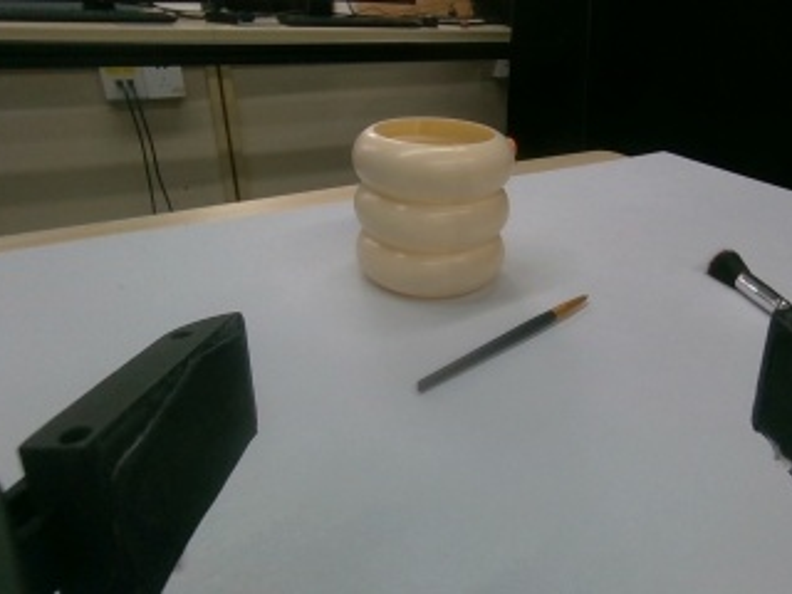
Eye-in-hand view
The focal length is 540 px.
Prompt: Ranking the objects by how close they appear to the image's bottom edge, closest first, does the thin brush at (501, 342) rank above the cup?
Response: Yes.

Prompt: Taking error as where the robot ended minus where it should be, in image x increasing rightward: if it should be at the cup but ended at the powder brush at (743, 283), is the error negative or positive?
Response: Positive.

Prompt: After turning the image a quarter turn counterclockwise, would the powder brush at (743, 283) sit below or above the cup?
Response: Above.

